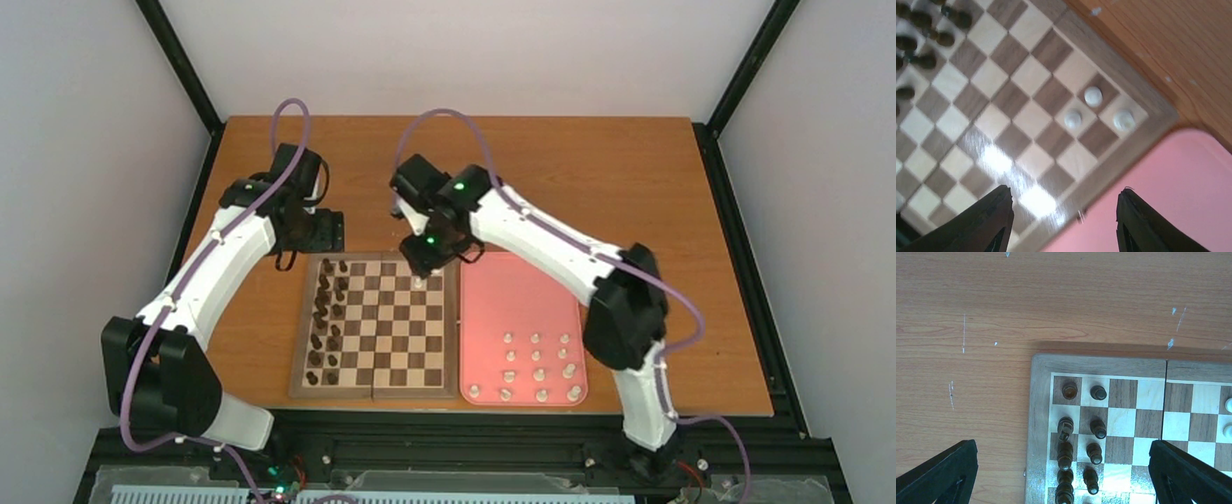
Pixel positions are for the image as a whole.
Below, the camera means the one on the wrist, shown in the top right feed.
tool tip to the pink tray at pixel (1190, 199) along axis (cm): 9.4
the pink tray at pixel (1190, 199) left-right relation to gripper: right
